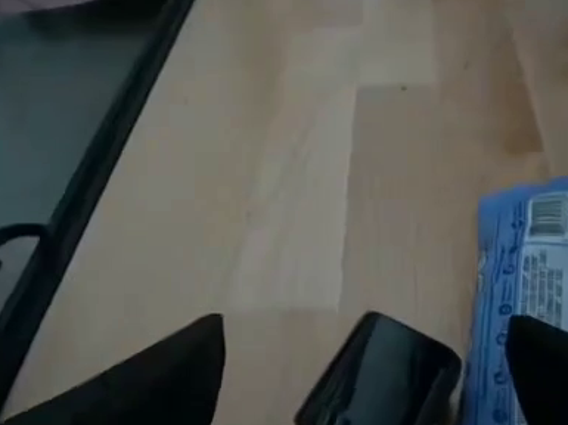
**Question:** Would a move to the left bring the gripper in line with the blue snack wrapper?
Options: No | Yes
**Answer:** No

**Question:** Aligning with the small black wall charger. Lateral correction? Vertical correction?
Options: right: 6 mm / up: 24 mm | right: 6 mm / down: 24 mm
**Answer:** right: 6 mm / down: 24 mm

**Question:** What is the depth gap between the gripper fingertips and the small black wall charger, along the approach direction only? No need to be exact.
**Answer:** 8 mm

